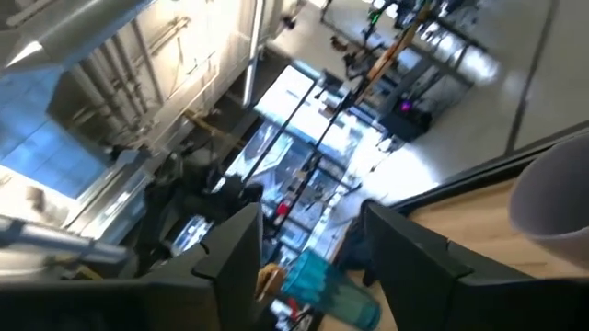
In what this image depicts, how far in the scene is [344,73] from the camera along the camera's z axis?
4784 mm

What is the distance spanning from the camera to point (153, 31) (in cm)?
323.8

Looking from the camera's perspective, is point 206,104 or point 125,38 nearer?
point 125,38

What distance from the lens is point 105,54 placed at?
283.0 cm

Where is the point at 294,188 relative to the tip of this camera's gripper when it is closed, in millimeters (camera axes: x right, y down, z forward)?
(26, 382, 4997)

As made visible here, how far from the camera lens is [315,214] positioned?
4.94 metres

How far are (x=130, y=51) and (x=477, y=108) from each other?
11.494ft

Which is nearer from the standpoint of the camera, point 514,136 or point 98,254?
point 514,136

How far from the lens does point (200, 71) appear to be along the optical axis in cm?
436.0

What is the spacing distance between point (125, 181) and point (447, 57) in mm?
4346

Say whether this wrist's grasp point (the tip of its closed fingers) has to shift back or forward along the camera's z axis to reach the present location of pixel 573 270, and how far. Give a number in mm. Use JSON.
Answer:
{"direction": "forward", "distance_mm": 157}

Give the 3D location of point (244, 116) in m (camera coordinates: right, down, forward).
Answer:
(-0.836, -0.832, 5.183)

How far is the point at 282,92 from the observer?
522.7 cm

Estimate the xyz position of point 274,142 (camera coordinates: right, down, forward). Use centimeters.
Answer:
(-31.2, -37.1, 519.0)

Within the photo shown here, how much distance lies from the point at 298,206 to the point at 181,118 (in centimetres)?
236.8

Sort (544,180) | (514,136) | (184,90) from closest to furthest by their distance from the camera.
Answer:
(544,180)
(514,136)
(184,90)

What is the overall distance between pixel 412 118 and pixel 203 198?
3.57 m

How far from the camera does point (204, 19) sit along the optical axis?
152.49 inches

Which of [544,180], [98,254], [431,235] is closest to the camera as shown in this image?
[431,235]

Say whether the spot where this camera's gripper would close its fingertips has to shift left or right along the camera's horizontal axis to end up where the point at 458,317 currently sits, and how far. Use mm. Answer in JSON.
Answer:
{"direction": "right", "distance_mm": 22}

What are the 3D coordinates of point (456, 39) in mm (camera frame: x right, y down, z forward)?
(2007, -1534, 3631)

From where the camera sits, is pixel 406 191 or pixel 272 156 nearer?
pixel 406 191

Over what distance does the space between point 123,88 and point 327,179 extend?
3.24 meters

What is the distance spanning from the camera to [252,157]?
5.18 m

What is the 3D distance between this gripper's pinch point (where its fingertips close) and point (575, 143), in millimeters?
232

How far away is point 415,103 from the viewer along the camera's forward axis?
12.310 feet

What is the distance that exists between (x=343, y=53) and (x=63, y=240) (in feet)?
14.04
